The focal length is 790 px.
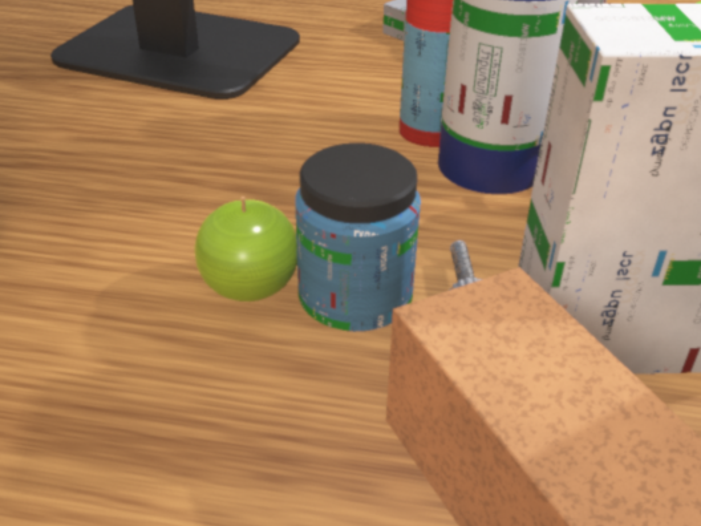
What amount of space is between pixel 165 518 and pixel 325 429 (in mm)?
97

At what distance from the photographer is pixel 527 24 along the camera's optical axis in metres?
0.543

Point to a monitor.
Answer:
[221, 39]

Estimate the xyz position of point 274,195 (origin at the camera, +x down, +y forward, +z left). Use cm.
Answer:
(-5.3, 62.3, 6.0)

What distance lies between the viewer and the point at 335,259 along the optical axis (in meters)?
0.463

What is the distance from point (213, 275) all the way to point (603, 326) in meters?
0.235

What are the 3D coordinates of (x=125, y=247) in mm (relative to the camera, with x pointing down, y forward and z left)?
(-11, 568, 161)

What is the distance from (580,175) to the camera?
388mm

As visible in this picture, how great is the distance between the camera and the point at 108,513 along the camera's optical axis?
398 mm

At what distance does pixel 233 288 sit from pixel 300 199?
7.2 centimetres

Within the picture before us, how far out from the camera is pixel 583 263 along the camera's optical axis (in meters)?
0.422

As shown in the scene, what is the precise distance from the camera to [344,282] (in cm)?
47.1

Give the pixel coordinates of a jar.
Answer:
(356, 235)

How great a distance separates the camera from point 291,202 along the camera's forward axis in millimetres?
616

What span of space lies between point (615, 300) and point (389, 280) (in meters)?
0.129

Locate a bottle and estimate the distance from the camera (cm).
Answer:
[428, 45], 63.1 cm

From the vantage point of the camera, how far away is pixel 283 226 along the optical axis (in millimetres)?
500
